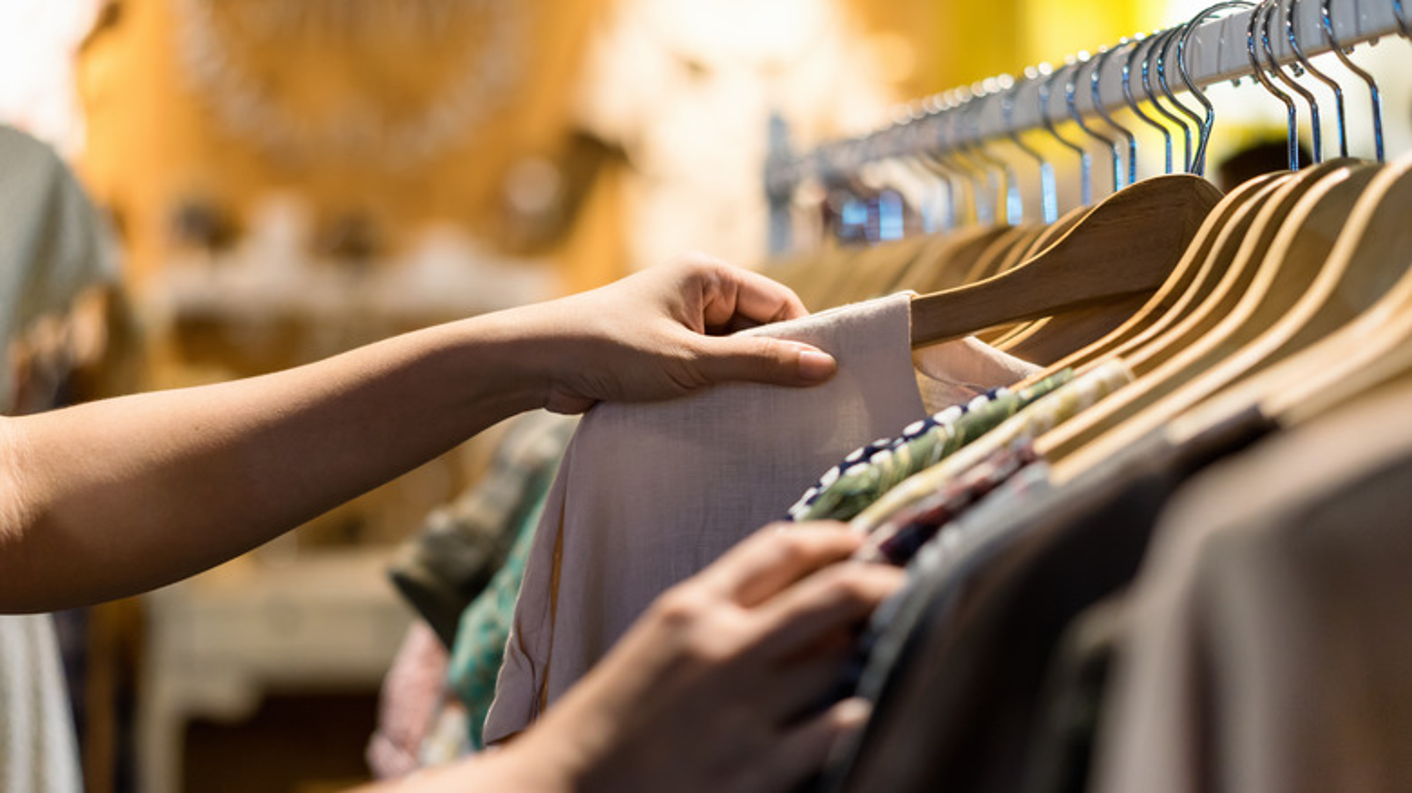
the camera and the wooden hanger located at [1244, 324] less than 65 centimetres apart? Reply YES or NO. NO
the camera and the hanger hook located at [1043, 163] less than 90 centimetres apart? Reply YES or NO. NO
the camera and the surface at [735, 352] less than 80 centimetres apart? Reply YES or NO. NO
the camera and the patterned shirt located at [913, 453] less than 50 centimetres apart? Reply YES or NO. NO
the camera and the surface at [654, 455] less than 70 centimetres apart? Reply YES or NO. NO
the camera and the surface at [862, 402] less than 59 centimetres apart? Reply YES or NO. NO
